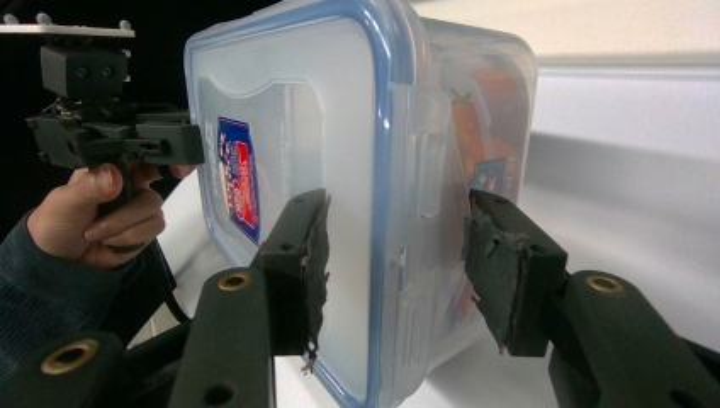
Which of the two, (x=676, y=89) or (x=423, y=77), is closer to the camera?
(x=423, y=77)

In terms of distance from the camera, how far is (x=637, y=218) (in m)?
0.159

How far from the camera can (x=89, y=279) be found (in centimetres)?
28.6

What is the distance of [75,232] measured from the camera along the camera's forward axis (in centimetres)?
26.2

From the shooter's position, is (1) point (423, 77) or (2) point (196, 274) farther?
(2) point (196, 274)

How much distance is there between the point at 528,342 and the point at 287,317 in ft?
0.165

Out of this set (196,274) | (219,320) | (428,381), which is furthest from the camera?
(196,274)

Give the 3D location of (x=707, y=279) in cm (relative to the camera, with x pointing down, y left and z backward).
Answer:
(2.8, -12.8, -13.5)

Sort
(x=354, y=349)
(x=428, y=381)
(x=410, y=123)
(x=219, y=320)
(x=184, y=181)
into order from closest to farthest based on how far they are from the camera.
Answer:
(x=219, y=320) → (x=410, y=123) → (x=354, y=349) → (x=428, y=381) → (x=184, y=181)

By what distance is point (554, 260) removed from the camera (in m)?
0.071

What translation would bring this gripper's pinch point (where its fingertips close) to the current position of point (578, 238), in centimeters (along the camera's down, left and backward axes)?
(1.0, -9.2, -5.7)

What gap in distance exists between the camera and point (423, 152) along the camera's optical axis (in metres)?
0.083

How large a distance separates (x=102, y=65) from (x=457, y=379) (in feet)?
0.958

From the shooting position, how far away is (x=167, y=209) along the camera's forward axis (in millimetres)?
524

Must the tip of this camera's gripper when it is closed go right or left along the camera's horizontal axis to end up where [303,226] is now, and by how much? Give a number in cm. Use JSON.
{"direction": "left", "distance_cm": 2.1}

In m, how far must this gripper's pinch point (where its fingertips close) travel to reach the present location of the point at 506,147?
0.046

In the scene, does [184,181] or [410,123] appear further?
[184,181]

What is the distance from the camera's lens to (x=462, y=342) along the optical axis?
0.144 meters

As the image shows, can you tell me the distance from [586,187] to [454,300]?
0.364 ft

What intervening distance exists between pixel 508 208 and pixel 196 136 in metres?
0.185

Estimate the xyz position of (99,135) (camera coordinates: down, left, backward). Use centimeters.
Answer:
(-4.2, 15.8, -22.2)

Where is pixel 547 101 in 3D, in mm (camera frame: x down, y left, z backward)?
(-62, -114, -222)

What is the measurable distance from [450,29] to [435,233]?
0.178 ft

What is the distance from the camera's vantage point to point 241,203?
200 mm

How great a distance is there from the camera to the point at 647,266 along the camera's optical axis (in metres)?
0.147

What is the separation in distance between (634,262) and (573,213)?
3.4 cm

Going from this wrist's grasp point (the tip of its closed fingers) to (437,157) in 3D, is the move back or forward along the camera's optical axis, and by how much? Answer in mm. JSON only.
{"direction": "back", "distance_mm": 26}
